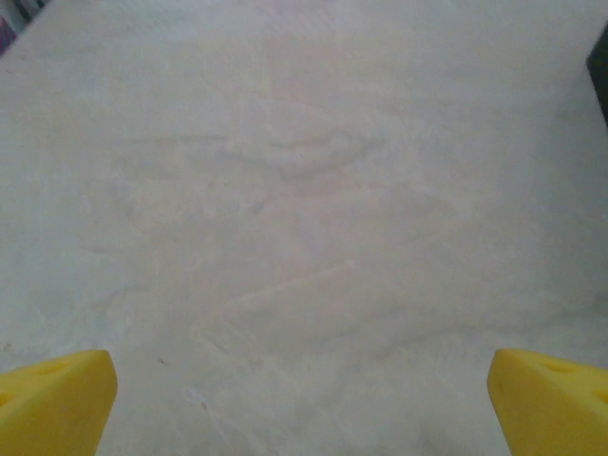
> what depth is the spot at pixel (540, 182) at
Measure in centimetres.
19.0 centimetres
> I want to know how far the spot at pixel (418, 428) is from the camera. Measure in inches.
5.3 inches
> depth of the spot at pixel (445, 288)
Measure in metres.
0.165 metres
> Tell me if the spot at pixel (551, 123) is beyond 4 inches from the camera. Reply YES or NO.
YES
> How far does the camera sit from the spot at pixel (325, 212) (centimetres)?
19.5 centimetres
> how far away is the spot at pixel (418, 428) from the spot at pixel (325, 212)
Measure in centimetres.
10.6 centimetres
